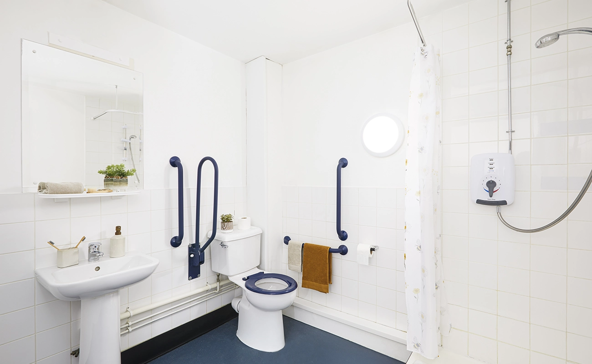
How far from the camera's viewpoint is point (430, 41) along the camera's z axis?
6.20ft

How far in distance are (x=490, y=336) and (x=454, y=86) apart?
1.56 metres

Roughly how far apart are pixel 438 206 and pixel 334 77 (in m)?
1.33

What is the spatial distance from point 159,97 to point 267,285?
1.69 meters

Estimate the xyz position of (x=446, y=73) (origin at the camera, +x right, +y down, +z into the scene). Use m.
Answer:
(0.99, -0.71, 1.83)

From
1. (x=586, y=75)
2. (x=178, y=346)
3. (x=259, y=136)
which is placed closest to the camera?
(x=586, y=75)

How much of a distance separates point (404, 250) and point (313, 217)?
0.80 metres

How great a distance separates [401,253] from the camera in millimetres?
1985

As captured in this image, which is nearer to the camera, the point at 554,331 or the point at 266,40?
the point at 554,331

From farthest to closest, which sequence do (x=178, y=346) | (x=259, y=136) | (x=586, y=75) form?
(x=259, y=136), (x=178, y=346), (x=586, y=75)

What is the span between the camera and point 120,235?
1.77 meters

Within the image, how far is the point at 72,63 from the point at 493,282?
2814mm

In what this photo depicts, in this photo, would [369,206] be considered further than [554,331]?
Yes

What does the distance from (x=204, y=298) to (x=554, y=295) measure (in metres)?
2.34

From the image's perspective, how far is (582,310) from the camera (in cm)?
144

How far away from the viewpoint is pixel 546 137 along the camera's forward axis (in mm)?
1526

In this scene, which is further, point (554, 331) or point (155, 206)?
point (155, 206)

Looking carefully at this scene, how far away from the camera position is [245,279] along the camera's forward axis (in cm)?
228

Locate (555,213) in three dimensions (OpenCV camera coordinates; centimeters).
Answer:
(140, 17, 150)

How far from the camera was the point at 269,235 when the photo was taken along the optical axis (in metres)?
2.56

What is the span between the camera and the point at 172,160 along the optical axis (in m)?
2.08

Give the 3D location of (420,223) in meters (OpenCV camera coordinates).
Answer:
(0.72, 0.24, 1.63)

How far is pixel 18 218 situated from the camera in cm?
146
